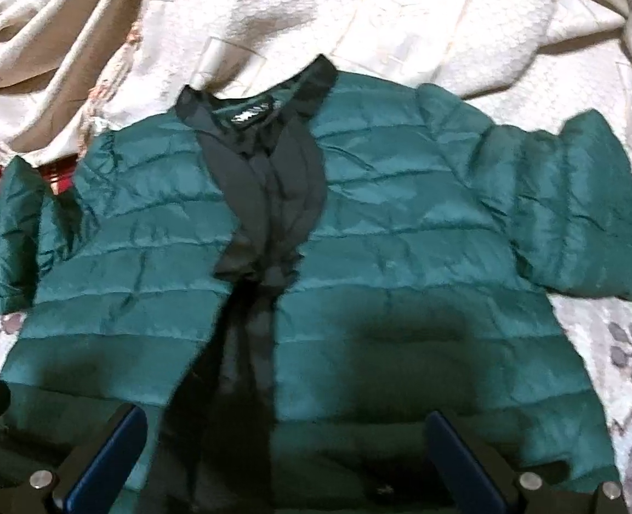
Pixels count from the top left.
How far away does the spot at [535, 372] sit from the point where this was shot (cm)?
~15.2 cm.
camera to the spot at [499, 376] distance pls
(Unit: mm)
~152 mm.
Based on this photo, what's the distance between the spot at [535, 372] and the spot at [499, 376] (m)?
~0.026 m.
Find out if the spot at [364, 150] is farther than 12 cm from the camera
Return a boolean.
True
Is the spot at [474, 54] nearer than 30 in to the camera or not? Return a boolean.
True
